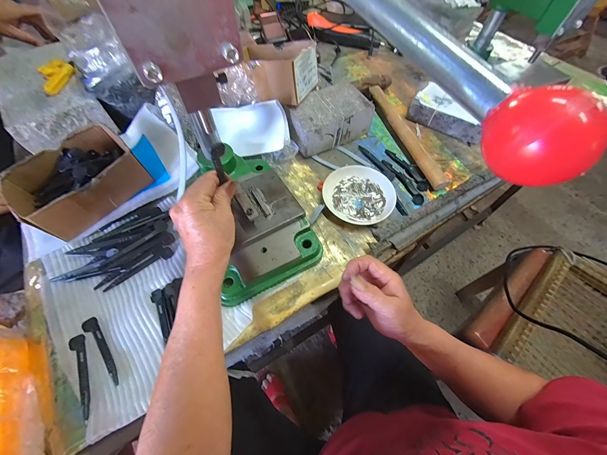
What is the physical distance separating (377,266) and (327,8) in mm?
855

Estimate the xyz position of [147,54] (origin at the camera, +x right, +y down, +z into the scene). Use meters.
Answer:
(-0.102, -0.114, 0.169)

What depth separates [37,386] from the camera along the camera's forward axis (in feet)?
1.029

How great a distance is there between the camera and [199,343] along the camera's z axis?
239mm

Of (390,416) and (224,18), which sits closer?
(224,18)

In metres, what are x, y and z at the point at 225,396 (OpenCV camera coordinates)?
(-0.073, 0.158, 0.242)

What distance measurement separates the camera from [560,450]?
0.190m

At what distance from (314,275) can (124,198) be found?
0.325 metres

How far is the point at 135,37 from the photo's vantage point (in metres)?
0.160

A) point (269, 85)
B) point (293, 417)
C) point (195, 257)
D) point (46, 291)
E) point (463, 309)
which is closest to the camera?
point (195, 257)

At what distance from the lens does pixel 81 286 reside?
356 mm

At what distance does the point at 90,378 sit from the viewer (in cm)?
30.0

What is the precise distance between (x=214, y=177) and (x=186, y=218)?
57 mm

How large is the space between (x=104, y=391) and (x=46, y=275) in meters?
0.193

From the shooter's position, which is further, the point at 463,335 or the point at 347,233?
the point at 463,335

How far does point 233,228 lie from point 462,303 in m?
0.884

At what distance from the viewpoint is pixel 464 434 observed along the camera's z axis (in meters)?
0.244

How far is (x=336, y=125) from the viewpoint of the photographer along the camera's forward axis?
462 millimetres

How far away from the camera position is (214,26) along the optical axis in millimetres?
174

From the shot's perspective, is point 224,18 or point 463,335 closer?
point 224,18

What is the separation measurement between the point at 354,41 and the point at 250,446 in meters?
0.876

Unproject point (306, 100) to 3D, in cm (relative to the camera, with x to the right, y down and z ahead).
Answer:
(0.6, -23.9, 48.4)

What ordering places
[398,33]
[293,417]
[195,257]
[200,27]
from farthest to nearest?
1. [398,33]
2. [293,417]
3. [195,257]
4. [200,27]
